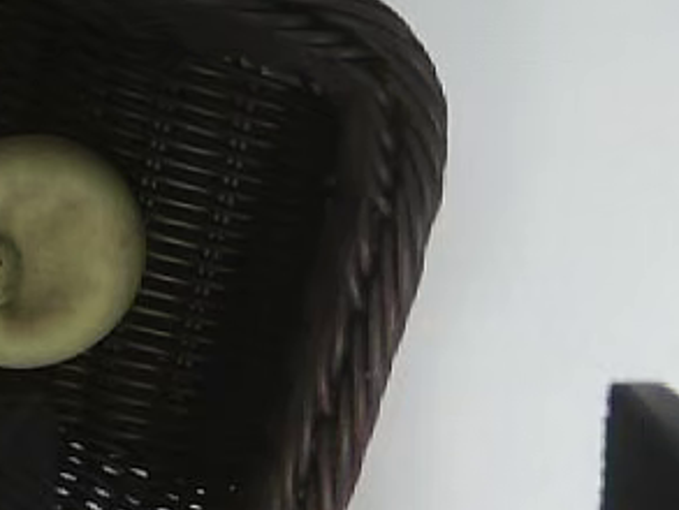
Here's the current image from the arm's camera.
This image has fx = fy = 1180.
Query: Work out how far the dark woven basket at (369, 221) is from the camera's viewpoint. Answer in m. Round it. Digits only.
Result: 0.22
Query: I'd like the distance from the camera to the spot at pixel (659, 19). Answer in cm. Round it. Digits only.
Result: 31
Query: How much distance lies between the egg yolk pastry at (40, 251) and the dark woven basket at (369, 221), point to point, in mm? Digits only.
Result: 126
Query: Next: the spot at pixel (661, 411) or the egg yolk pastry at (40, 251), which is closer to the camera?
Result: spot at pixel (661, 411)
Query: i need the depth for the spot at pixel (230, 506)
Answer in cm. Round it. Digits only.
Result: 32
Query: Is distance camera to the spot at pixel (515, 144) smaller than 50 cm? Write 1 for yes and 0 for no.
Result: 1
